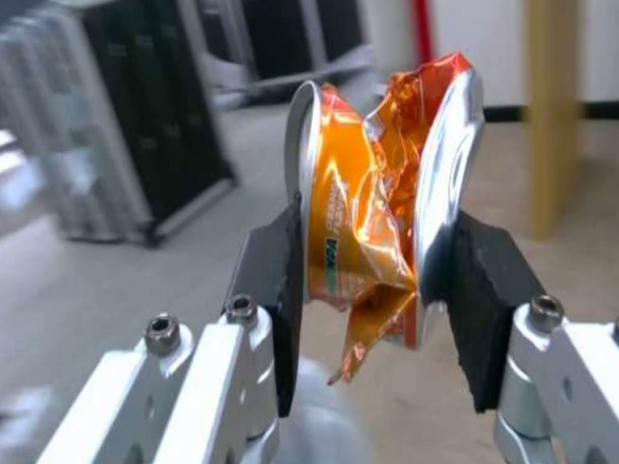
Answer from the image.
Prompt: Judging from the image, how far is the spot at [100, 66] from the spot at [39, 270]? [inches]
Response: About 37.3 inches.

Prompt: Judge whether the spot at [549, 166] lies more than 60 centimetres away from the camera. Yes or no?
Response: Yes.

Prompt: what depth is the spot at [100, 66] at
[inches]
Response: About 55.5 inches.

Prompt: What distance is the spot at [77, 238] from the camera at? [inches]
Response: About 79.2 inches.

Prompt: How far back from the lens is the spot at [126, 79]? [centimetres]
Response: About 148.9 centimetres.

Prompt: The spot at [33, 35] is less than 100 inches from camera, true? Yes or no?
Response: Yes.

